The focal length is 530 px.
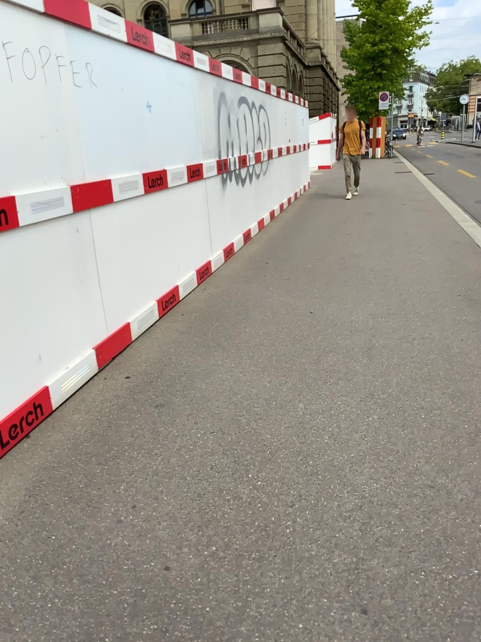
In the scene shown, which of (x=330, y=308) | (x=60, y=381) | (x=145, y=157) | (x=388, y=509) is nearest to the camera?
(x=388, y=509)

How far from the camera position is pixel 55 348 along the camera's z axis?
288 cm

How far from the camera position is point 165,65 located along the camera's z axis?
4.30 metres

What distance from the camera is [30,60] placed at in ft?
8.55

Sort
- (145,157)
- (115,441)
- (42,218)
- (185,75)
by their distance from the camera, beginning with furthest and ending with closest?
(185,75), (145,157), (42,218), (115,441)

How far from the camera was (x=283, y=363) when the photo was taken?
3.32 m

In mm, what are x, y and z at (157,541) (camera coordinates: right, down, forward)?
(-298, 791, 1891)

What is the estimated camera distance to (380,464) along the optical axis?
7.52ft

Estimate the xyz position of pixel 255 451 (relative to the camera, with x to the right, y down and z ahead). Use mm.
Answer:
(64, 598, 2408)

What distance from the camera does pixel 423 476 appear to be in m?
2.20

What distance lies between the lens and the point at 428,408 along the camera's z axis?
274 cm

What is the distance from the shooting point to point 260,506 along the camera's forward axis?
2.05 m

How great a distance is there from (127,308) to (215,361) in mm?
787

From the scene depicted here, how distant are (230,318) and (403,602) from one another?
2.75 metres

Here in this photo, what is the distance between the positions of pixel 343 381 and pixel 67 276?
1675 mm

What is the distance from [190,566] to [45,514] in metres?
0.65

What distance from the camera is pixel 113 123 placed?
3461mm

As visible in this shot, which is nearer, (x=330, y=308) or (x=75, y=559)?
(x=75, y=559)

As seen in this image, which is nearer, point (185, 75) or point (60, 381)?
point (60, 381)

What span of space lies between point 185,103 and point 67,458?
348 cm

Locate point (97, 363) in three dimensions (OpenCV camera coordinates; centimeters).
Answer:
(-89, 28, 330)

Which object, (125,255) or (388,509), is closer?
(388,509)

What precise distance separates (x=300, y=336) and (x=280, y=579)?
7.17 ft
